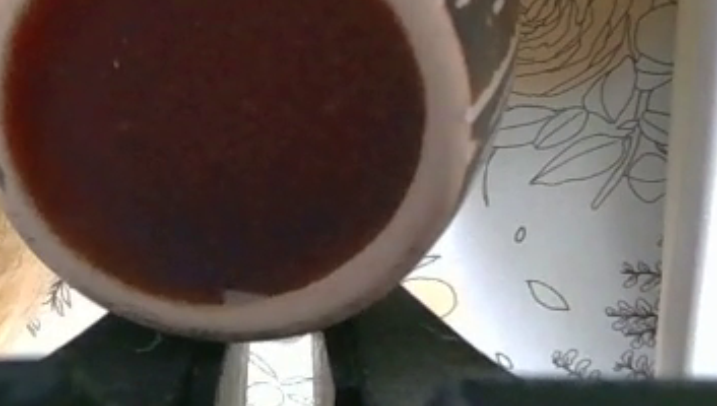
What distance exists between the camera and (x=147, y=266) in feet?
0.261

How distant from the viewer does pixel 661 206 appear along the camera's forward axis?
0.168 meters

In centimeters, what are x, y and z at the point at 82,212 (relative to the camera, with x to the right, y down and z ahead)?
(-2.5, 0.1, 7.8)

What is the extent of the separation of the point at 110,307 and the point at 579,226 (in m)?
0.110

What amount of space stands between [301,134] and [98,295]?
0.025 meters

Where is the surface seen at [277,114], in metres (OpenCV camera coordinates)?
(-0.007, -0.008, 0.073)

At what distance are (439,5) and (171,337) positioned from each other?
41 millimetres

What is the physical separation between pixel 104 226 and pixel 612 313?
0.414ft

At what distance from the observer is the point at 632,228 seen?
0.170m

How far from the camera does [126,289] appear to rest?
0.265 ft

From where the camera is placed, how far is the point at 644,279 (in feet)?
0.578

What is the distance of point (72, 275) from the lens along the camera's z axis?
8.0 centimetres

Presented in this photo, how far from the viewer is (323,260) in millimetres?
79

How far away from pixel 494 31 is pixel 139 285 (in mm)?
40

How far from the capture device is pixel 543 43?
0.154 m

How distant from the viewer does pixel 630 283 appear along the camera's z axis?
0.176 meters

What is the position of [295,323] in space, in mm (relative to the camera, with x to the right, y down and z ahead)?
(-6, 11, 83)
